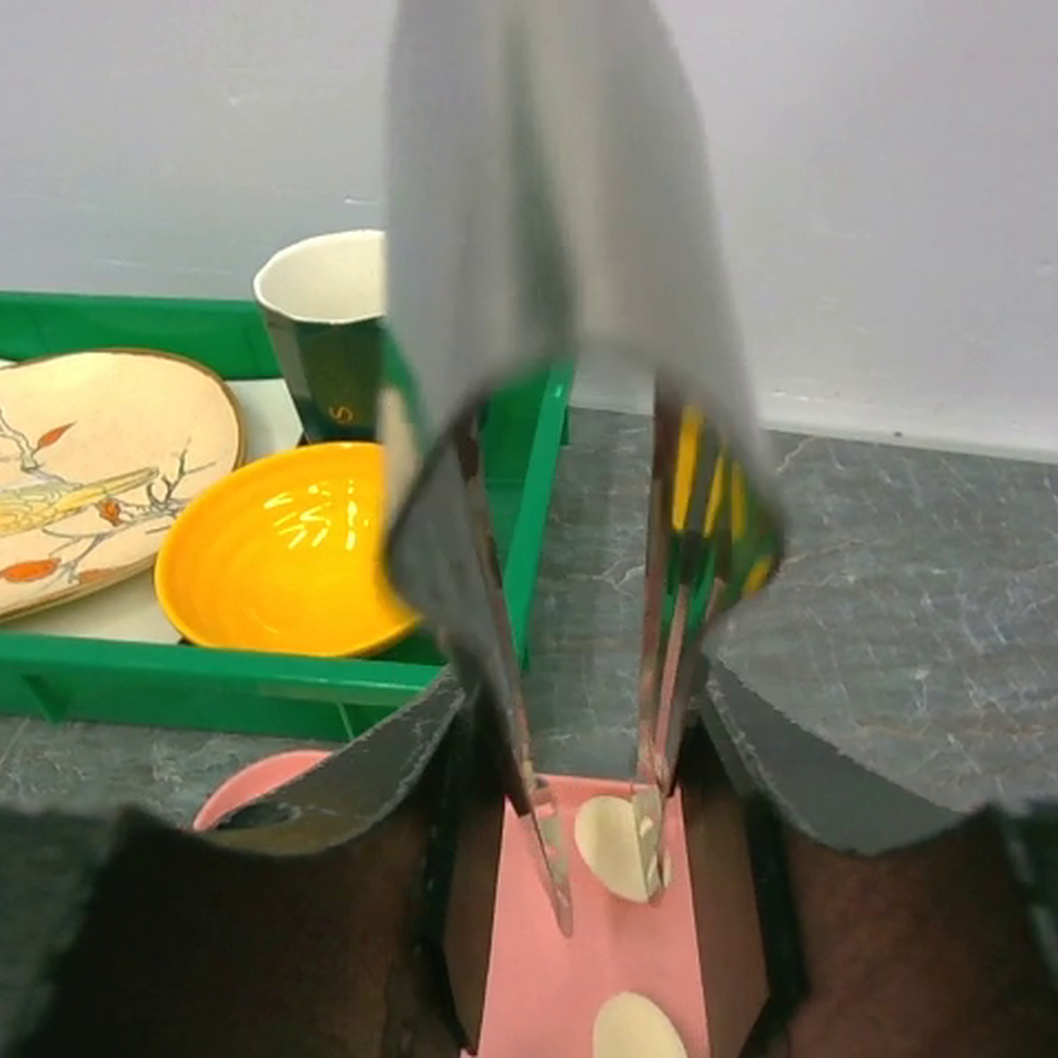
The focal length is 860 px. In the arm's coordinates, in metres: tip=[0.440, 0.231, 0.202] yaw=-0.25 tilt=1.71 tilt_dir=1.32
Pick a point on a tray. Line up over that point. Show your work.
Tray: pixel (543, 992)
Spot straight below the gripper: (595, 1015)
Gap right in the picture ≈ -0.017 m
Gap up in the picture ≈ 0.010 m
Picture right, in the arm's axes = (cos(yaw), sin(yaw)) = (cos(-0.25), sin(-0.25)) = (0.969, -0.247)
Picture up, in the arm's axes = (-sin(yaw), cos(yaw)) = (0.247, 0.969)
Move = gap right × picture right + gap up × picture up = -0.017 × (0.969, -0.247) + 0.010 × (0.247, 0.969) = (-0.014, 0.014) m
New position = tip + move = (0.440, 0.231) + (-0.014, 0.014) = (0.426, 0.245) m
Length of the move = √((-0.014)² + 0.014²) = 0.01980 m
Already lined up (within 0.02 m)? 0.01980 < 0.02, so yes
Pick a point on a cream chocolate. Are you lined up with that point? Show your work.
Cream chocolate: pixel (613, 847)
Spot straight below the gripper: (595, 1015)
Gap right in the picture ≈ 0.007 m
Gap up in the picture ≈ 0.058 m
Picture right, in the arm's axes = (cos(yaw), sin(yaw)) = (cos(-0.25), sin(-0.25)) = (0.969, -0.247)
Picture up, in the arm's axes = (-sin(yaw), cos(yaw)) = (0.247, 0.969)
Move = gap right × picture right + gap up × picture up = 0.007 × (0.969, -0.247) + 0.058 × (0.247, 0.969) = (0.021, 0.054) m
New position = tip + move = (0.440, 0.231) + (0.021, 0.054) = (0.461, 0.285) m
Length of the move = √(0.021² + 0.054²) = 0.058 m
Lined up (within 0.02 m)? 0.058 ≥ 0.02, so no
